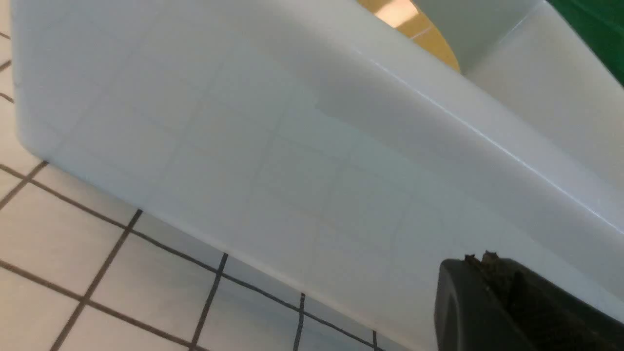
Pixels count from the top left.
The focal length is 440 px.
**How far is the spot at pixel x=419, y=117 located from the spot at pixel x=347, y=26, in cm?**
3.4 cm

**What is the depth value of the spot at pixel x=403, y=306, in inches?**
9.4 in

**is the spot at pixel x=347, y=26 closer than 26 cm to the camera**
yes

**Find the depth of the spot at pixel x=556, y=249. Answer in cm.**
16.3 cm

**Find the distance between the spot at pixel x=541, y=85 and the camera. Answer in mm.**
471 mm

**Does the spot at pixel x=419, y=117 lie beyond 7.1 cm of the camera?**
yes

